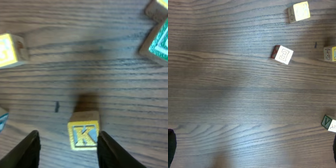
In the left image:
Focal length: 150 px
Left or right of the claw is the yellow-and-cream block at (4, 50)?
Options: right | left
left
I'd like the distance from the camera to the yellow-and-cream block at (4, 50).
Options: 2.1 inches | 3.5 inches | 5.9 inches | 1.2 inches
5.9 inches
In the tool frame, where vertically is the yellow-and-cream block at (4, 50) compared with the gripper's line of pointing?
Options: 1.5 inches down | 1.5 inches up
1.5 inches up
